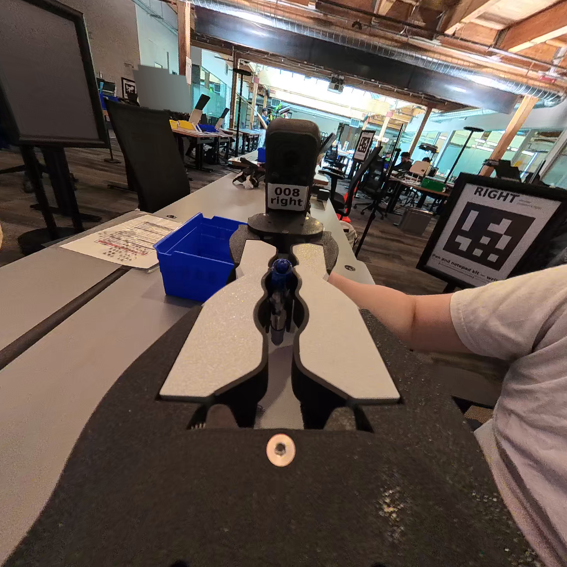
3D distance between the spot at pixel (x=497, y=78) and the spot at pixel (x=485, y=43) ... 28.4 inches
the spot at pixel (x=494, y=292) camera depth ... 13.3 inches
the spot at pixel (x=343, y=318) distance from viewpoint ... 3.6 inches
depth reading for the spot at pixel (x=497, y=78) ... 177.6 inches
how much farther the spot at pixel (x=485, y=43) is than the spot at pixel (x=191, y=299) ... 144.8 inches
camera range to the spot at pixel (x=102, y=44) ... 193.9 inches
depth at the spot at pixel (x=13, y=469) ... 8.3 inches
